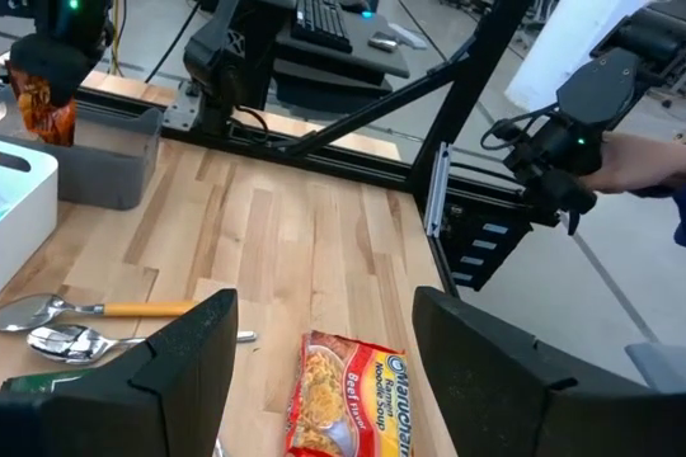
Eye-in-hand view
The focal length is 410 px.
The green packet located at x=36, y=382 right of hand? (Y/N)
N

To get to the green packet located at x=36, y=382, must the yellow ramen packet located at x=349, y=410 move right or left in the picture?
left

